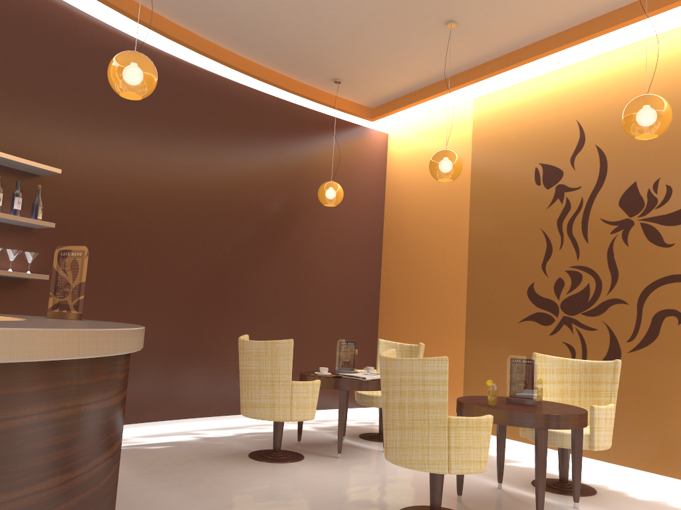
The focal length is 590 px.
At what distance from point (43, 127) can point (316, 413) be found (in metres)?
4.42

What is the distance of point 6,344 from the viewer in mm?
1702

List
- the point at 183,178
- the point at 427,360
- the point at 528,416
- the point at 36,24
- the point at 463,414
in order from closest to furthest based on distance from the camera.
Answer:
the point at 427,360 → the point at 528,416 → the point at 463,414 → the point at 36,24 → the point at 183,178

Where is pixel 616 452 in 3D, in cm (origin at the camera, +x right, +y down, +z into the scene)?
(238, 171, 509)

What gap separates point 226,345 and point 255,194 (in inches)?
68.6

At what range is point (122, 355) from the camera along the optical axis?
245 centimetres

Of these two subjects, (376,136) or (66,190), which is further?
(376,136)

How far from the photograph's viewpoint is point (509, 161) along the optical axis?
639cm

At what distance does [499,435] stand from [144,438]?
3.19 meters

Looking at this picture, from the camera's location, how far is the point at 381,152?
804cm

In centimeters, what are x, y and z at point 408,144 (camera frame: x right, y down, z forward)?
(89, -146, 778)

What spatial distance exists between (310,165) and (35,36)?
10.9 ft

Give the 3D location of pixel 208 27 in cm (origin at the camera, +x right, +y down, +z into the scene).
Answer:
(-131, -226, 584)

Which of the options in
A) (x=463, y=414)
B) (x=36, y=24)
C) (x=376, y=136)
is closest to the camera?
(x=463, y=414)

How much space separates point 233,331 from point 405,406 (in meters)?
3.39

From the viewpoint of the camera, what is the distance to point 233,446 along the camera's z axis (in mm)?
5348

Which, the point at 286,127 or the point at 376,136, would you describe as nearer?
the point at 286,127

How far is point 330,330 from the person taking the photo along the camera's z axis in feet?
24.2

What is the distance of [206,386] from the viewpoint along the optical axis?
20.4 ft

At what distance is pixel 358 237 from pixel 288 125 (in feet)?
5.55

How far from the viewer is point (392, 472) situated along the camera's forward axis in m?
4.75

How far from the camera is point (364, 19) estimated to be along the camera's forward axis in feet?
18.1

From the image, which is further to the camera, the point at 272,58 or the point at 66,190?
the point at 272,58
